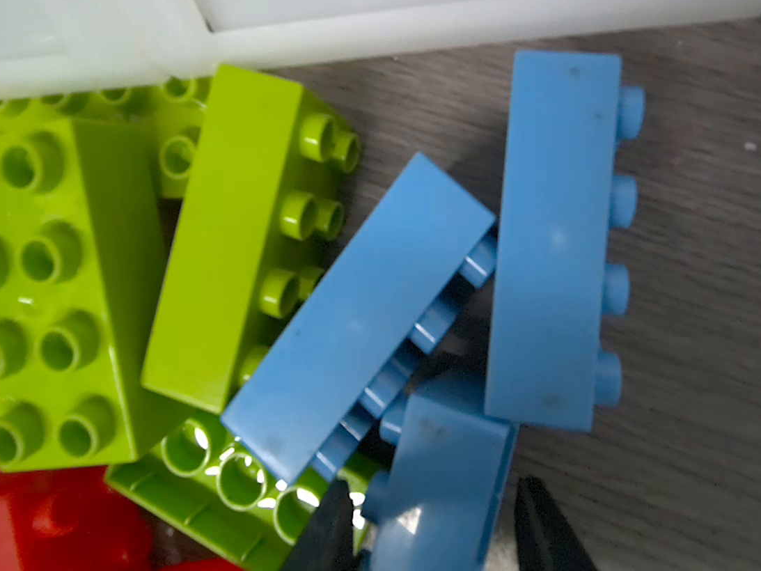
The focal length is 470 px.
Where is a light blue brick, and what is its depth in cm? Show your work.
Position in the image: (434, 507)
Edge pixels: (366, 501), (493, 529)
Apparent size = sqrt((493 - 366)^2 + (529 - 501)^2) = 130 px
Actual size: about 2.4 cm
Depth = focal length * actual size / apparent size = 470 * 2.4 / 130 = 8.7 cm
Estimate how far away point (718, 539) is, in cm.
10.8
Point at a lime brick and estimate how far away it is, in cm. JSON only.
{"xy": [262, 212], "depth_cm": 9.3}
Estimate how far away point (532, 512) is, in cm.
8.1
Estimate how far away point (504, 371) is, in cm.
8.5
